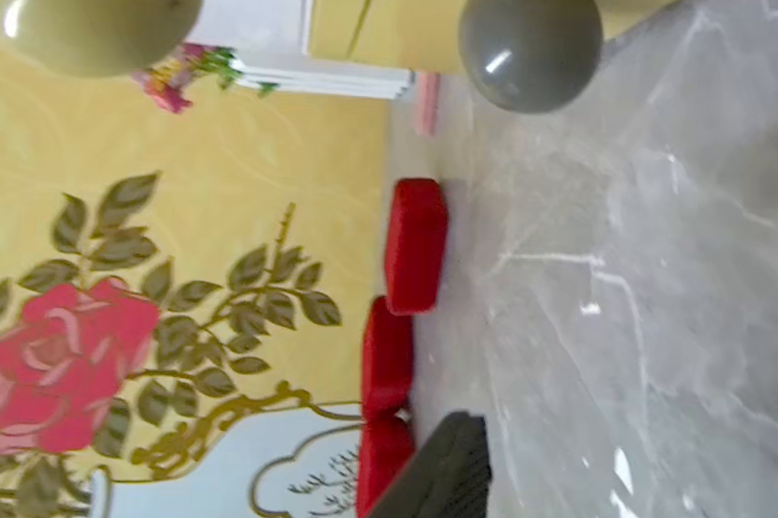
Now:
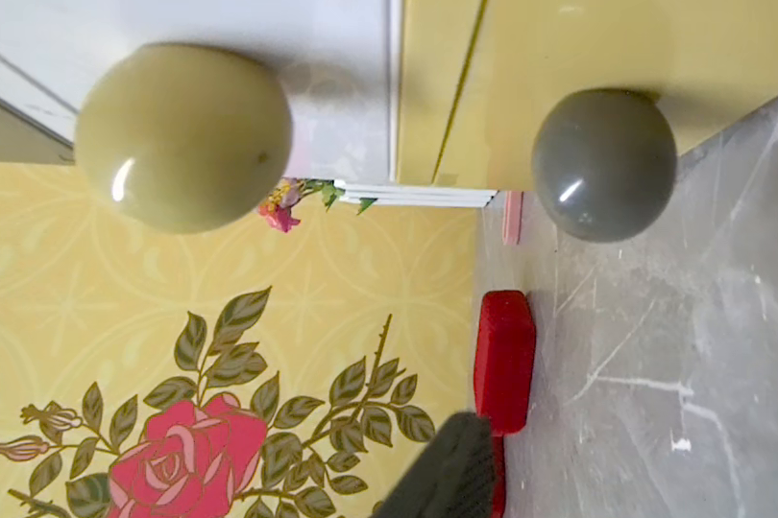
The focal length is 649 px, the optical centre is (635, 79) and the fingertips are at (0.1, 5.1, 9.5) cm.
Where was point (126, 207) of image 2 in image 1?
[21, 44]
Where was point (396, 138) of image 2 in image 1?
[312, 3]
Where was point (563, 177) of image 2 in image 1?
[490, 48]
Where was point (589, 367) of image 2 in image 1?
[502, 247]
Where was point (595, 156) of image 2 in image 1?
[523, 27]
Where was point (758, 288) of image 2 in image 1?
[671, 165]
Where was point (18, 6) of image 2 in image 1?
out of view
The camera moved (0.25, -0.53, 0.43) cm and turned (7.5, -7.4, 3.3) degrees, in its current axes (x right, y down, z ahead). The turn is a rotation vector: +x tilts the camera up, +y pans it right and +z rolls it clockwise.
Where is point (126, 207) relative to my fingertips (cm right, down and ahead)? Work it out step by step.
In image 1: (21, 44)
Lens distortion: small, but non-square pixels can throw off triangulation
Depth by eye ≈ 9.7 cm
Right of the camera = (x - centre x) * depth / focal length = (126 - 635) * 9.7 / 649 = -7.6 cm
Down from the camera = (y - centre y) * depth / focal length = (207 - 79) * 9.7 / 649 = 1.9 cm
From the fingertips = (right, down, depth) - fingertips = (-7.6, 1.9, 9.7) - (0.1, 5.1, 9.5) = (-7.7, -3.2, 0.2) cm
Would the fingertips close on that exact spot? no
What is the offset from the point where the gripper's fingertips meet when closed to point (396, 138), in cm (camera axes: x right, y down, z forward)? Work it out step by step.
In image 1: (312, 3)
Lens distortion: small, but non-square pixels can throw off triangulation
Depth by eye ≈ 15.1 cm
Right of the camera = (x - centre x) * depth / focal length = (396 - 635) * 15.1 / 649 = -5.6 cm
Down from the camera = (y - centre y) * depth / focal length = (138 - 79) * 15.1 / 649 = 1.4 cm
From the fingertips = (right, down, depth) - fingertips = (-5.6, 1.4, 15.1) - (0.1, 5.1, 9.5) = (-5.7, -3.7, 5.6) cm
Would the fingertips close on that exact spot? no
